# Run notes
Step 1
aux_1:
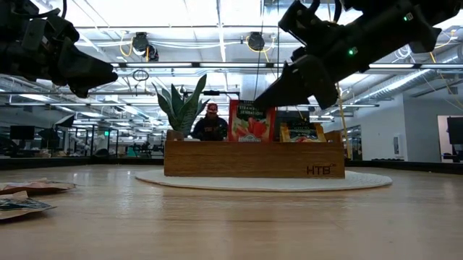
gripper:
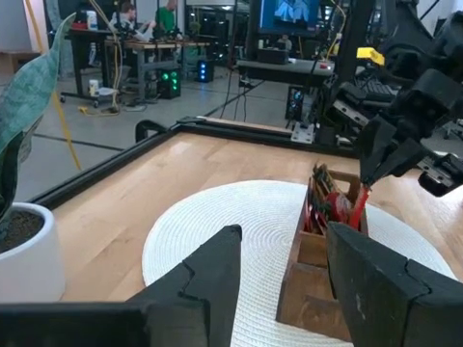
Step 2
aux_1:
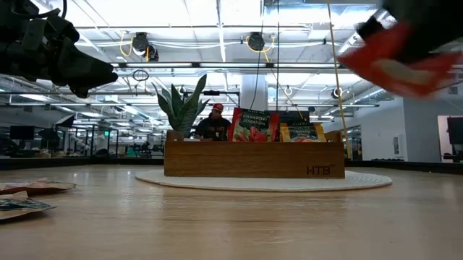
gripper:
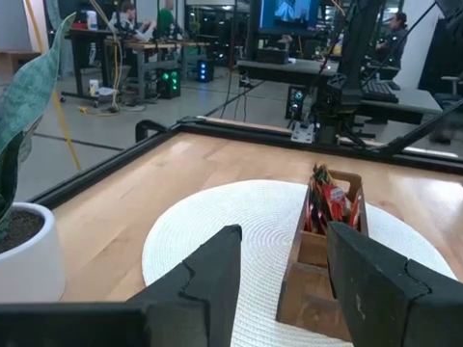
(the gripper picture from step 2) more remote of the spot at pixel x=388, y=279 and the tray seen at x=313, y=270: tray seen at x=313, y=270
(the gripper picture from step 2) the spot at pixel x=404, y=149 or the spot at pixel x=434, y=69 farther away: spot at pixel x=434, y=69
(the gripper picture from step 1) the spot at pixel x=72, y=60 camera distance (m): 3.93
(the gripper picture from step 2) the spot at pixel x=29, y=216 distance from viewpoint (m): 0.31
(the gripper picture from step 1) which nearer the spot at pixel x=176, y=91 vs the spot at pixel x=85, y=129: spot at pixel x=85, y=129
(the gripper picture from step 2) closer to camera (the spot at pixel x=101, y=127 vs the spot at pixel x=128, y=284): spot at pixel x=128, y=284
